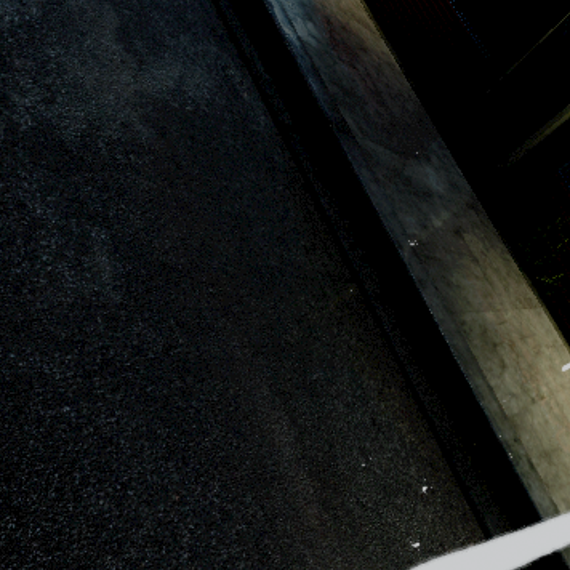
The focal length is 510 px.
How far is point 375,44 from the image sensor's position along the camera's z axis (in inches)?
299

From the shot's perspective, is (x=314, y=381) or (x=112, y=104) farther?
(x=112, y=104)

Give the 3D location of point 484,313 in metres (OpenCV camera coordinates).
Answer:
(1.99, 0.29, 4.92)

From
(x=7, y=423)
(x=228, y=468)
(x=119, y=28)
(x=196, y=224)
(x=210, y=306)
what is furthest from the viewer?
(x=119, y=28)

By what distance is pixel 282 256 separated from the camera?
3.82m

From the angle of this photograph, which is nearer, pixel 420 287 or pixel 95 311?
pixel 95 311

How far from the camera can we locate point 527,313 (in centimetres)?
573

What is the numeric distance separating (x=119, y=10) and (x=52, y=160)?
1893 millimetres

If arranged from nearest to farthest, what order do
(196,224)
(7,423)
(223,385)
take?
1. (7,423)
2. (223,385)
3. (196,224)

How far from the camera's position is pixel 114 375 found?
2.45 m

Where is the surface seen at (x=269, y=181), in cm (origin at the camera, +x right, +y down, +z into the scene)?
(-9, -78, 431)

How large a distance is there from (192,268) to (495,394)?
2657mm

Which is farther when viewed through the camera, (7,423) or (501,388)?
(501,388)

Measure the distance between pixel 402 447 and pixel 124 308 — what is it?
2.03 meters

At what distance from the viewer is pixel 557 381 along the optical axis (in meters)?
5.17

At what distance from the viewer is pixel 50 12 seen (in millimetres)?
3806

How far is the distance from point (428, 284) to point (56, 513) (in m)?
3.37

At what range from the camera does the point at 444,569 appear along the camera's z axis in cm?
25

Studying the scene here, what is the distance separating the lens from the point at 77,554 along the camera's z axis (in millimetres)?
1883

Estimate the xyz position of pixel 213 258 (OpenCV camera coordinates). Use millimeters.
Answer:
(-428, -136, 3355)

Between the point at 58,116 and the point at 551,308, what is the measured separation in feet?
19.8

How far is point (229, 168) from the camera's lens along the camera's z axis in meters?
4.06

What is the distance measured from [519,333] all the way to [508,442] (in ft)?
5.92
